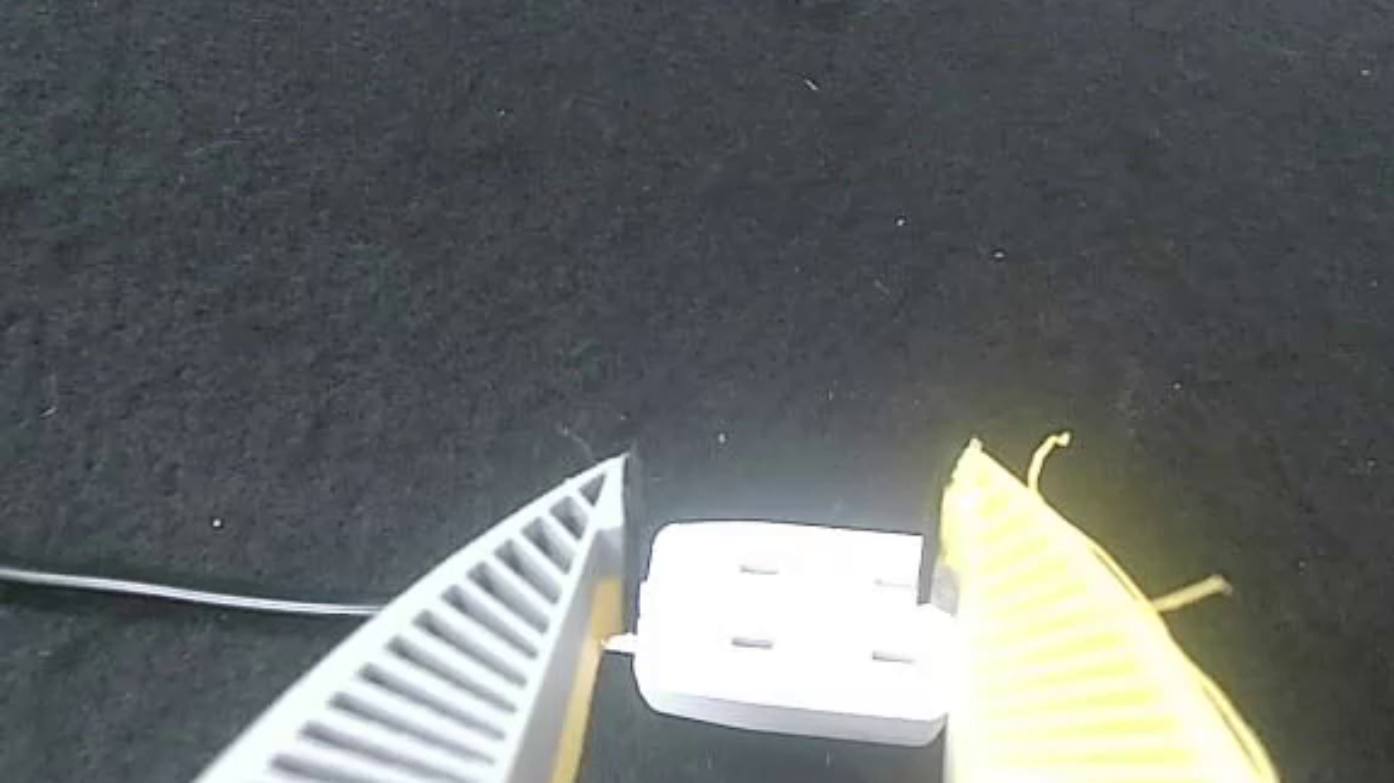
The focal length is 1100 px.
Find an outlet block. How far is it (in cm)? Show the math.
Pixel: (789, 629)
Edges: (783, 732), (801, 525)
Size in the image = √((801 - 783)² + (732 - 525)²) = 208 px
Physical size ≈ 3.2 cm
Distance from the camera = focal length × physical size / size in the image = 1100 × 3.2 / 208 = 16.9 cm
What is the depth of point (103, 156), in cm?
23.7
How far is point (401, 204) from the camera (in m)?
0.238
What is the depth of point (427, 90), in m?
0.257
